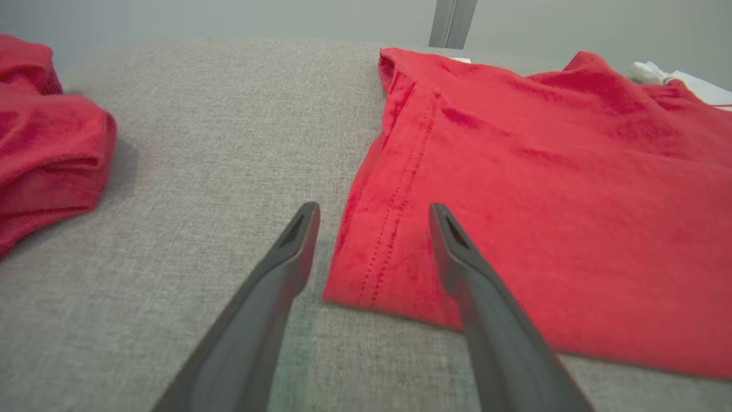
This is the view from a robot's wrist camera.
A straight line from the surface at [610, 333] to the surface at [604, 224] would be 52mm long.
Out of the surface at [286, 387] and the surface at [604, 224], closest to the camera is the surface at [286, 387].
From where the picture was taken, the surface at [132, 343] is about 91mm away.
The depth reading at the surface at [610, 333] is 98mm.
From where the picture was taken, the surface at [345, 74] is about 215mm away.
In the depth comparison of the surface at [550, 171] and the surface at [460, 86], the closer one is the surface at [550, 171].
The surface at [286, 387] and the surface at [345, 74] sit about 201mm from each other.
